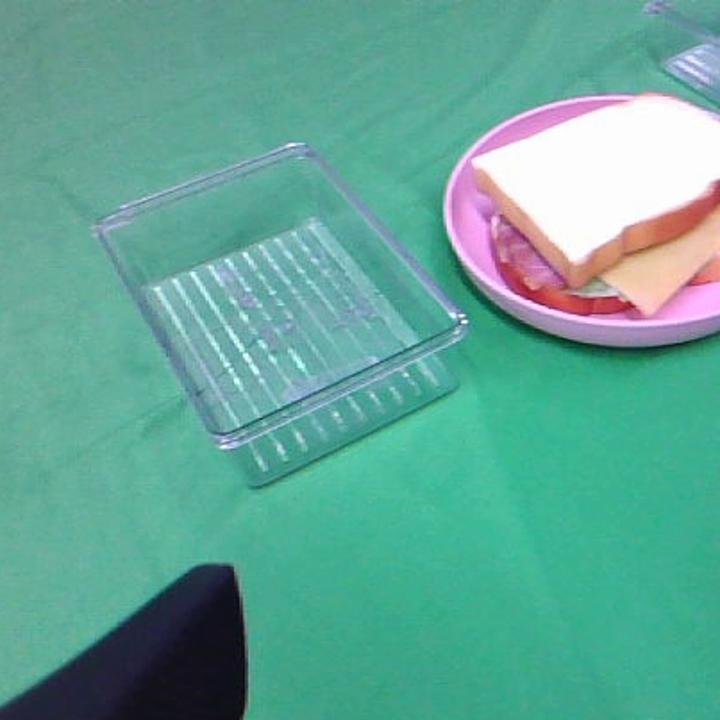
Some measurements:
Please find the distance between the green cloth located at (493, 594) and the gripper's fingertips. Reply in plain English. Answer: Measured at the fingertips, my distance to the green cloth located at (493, 594) is 27.7 cm.
